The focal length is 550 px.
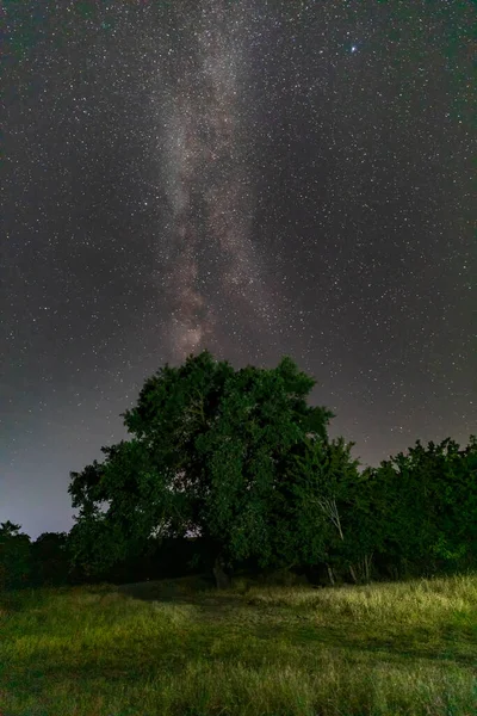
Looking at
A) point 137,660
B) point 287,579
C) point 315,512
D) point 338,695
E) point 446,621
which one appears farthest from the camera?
point 287,579

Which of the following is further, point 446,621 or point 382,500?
point 382,500

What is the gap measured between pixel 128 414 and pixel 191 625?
41.8 ft

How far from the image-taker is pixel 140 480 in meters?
24.2

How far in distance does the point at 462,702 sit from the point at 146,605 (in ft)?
47.0

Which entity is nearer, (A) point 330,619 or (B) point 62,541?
(A) point 330,619

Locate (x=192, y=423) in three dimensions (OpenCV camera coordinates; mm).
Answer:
(-2201, 3115, 26453)

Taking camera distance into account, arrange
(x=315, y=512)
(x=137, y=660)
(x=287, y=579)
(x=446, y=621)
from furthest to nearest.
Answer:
1. (x=287, y=579)
2. (x=315, y=512)
3. (x=446, y=621)
4. (x=137, y=660)

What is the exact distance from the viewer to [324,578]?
2702 cm

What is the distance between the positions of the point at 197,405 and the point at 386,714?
68.6ft

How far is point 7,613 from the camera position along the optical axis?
16844 mm

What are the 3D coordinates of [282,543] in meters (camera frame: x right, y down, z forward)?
(1.84, 7.84, 23.34)

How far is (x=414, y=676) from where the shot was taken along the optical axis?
7.29 m

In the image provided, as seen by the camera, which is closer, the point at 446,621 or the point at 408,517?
the point at 446,621

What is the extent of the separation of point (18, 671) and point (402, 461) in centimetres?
2105

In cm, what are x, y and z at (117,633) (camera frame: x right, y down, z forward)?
(-305, 693, 1391)

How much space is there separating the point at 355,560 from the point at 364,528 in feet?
5.45

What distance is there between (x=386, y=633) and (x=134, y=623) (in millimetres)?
6744

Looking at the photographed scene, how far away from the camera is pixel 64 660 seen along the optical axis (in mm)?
11172

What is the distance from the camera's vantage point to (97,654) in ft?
38.5

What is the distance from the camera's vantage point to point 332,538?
77.9 feet

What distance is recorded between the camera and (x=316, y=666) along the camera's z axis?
8.87 m

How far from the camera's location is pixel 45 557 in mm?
45094
